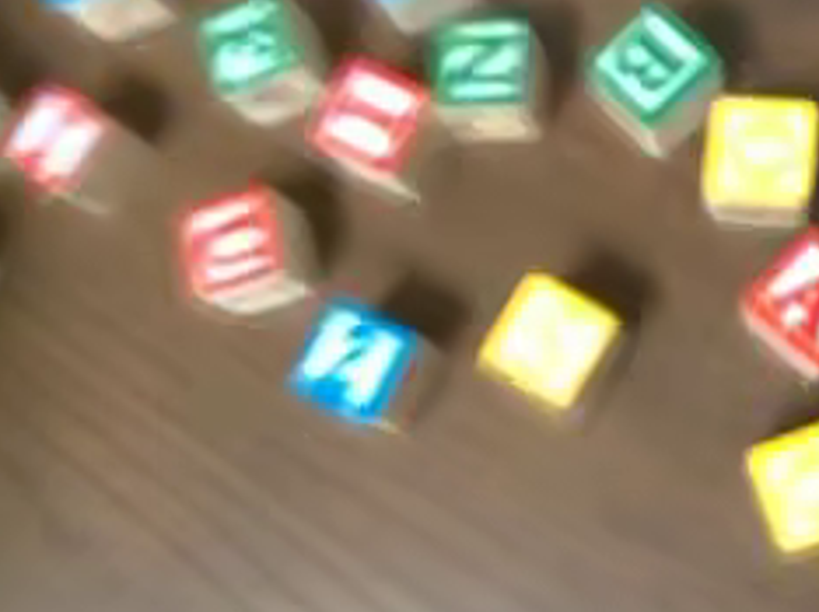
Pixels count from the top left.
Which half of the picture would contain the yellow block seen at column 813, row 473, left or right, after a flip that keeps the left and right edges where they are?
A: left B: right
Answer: B: right
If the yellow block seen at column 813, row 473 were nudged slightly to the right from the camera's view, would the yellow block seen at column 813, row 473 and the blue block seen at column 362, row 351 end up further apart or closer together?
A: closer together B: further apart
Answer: B: further apart
